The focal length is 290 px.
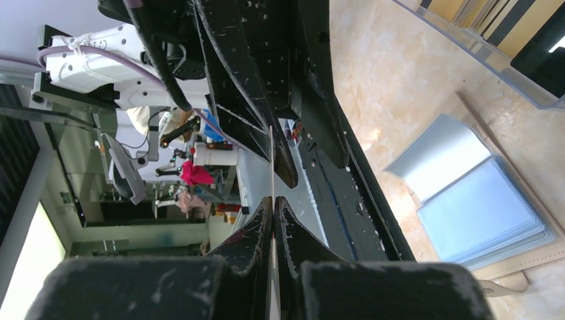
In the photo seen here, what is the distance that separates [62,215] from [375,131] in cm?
539.5

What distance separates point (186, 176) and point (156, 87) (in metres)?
2.530

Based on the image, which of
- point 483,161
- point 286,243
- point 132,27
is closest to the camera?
point 286,243

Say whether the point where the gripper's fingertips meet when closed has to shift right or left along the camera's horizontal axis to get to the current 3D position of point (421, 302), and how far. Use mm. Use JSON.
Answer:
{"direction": "right", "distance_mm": 19}

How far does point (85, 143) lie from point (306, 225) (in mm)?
4884

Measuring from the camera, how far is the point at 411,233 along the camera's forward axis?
1.070 ft

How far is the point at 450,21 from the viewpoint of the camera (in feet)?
0.838

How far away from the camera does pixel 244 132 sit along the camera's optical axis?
204 millimetres

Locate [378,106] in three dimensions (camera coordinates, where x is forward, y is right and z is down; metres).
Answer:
(0.386, 0.128, -0.075)

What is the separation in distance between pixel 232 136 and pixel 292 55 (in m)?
0.069

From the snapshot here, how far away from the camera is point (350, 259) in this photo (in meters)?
0.419

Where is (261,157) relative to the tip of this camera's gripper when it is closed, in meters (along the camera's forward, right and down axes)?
(0.042, -0.010, -0.023)

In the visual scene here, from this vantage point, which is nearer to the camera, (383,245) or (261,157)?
(261,157)

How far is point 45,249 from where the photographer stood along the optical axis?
4056mm

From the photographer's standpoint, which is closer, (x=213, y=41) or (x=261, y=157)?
(x=213, y=41)

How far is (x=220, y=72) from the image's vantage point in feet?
0.602

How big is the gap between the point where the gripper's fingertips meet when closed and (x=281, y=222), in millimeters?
45

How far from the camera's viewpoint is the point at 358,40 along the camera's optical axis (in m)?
0.432

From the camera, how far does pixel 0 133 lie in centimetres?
332.3

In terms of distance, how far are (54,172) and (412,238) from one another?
17.206ft

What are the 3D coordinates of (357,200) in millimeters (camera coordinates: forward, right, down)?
(419, 109, 56)

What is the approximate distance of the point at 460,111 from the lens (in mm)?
274

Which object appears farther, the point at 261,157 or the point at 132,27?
the point at 132,27

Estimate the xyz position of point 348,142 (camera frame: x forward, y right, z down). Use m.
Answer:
(0.450, 0.103, -0.031)

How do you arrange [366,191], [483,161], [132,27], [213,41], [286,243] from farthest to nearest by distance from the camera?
[366,191] → [132,27] → [483,161] → [213,41] → [286,243]

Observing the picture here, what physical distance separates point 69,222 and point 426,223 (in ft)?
17.933

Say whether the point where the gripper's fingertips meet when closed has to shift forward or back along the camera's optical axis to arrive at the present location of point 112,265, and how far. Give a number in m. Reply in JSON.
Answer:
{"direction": "back", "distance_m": 0.116}
